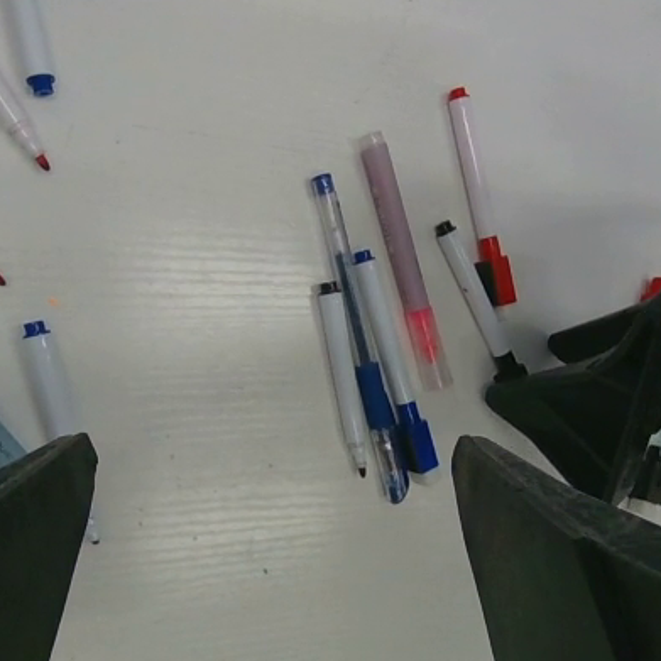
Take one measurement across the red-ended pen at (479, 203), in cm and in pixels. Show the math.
Actual span ≈ 10.4 cm
Opposite edges: (454, 88), (502, 304)
Span in the image = √((502 - 454)² + (304 - 88)²) = 221 px
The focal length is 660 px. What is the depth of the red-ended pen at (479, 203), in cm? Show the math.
Distance from the camera = focal length · actual span / span in the image = 660 · 10.4 / 221 = 31.1 cm
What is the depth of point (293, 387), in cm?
28.3
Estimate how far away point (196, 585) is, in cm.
26.8
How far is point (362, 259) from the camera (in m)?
0.288
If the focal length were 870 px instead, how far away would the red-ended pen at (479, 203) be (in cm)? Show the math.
Distance from the camera = focal length · actual span / span in the image = 870 · 10.4 / 221 = 40.9 cm
